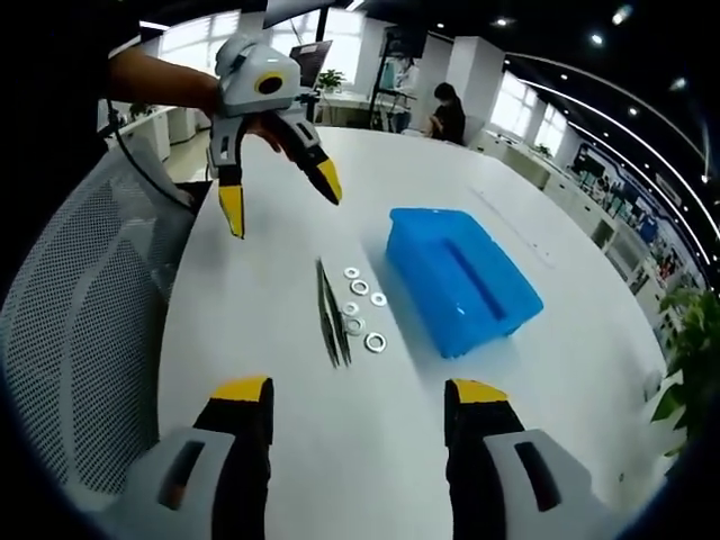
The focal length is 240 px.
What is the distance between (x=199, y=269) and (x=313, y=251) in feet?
0.441

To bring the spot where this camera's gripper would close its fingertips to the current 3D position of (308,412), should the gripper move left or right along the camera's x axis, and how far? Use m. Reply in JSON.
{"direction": "left", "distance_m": 0.043}

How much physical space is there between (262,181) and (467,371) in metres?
0.416

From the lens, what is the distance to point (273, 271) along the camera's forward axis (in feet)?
0.780

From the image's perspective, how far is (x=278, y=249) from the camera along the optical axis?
262mm

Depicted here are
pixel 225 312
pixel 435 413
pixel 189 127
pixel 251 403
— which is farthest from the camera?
pixel 189 127

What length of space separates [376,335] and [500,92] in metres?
5.452

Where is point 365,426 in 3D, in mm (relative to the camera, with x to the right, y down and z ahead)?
(2, 111, 150)

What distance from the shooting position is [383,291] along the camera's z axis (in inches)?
9.66

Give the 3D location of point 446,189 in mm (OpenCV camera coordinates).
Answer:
(185, -190, 481)

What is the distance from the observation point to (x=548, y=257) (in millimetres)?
383

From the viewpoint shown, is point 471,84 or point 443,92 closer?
point 443,92

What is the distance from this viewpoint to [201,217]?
280mm

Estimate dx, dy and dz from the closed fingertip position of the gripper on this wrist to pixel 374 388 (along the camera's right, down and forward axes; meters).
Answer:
(0.005, 0.028, 0.047)

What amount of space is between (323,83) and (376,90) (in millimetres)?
1393

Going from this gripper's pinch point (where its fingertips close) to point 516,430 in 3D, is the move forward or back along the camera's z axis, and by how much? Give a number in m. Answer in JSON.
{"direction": "back", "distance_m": 0.069}

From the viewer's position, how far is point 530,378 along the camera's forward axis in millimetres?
192

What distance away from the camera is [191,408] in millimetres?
125

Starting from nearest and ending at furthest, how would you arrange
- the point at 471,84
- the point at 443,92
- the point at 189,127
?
the point at 443,92, the point at 189,127, the point at 471,84

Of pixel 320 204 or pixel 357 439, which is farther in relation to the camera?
pixel 320 204

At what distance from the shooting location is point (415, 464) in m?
0.132

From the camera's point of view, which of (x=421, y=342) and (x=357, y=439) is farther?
(x=421, y=342)

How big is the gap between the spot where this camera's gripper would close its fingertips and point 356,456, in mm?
67

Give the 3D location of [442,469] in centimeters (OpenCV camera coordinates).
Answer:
(6.1, 14.7, 12.8)

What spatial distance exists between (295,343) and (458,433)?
0.493ft

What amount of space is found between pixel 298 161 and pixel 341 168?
0.269 m

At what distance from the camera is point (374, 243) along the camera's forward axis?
29.9 cm
